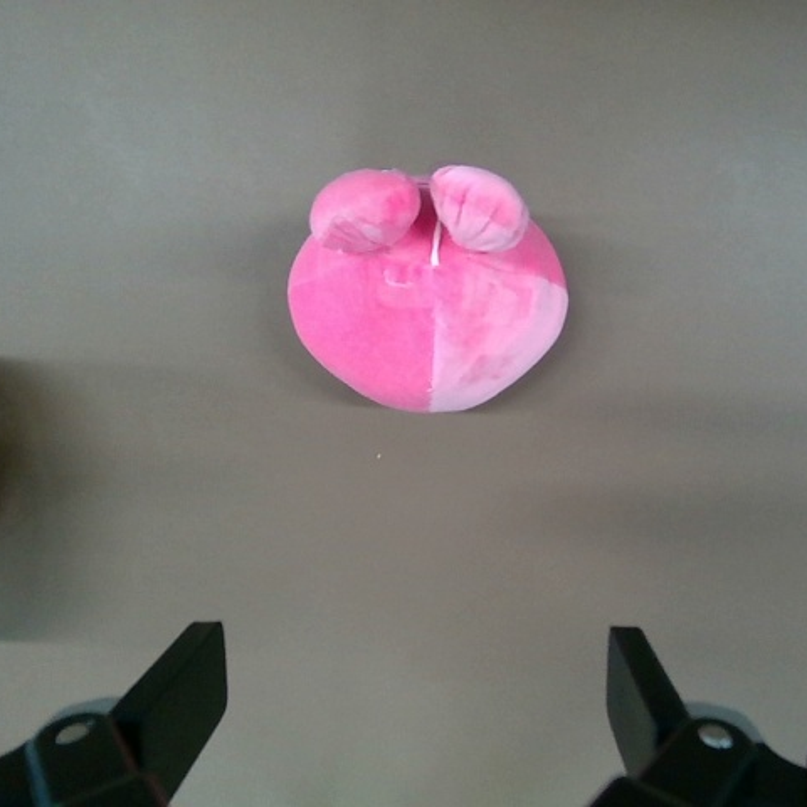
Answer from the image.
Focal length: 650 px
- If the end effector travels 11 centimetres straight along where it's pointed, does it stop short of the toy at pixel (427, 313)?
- yes
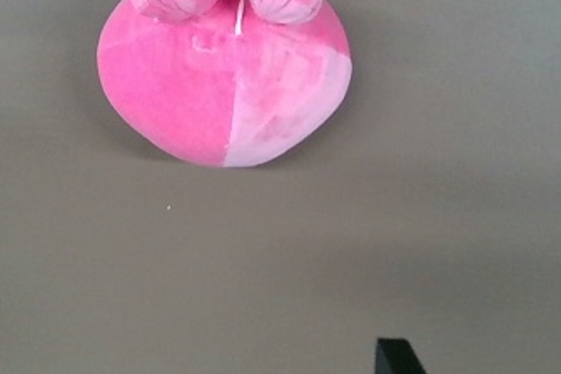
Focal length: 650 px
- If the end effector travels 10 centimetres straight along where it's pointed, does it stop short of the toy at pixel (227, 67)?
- yes
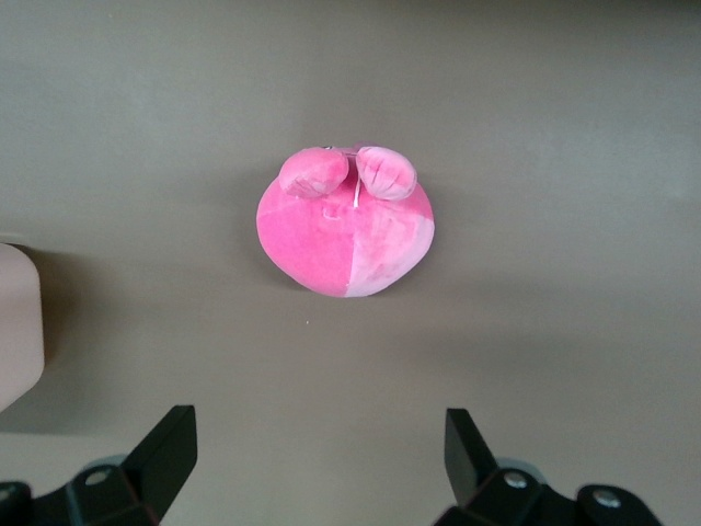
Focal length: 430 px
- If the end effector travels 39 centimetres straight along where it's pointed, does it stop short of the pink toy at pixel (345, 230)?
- no
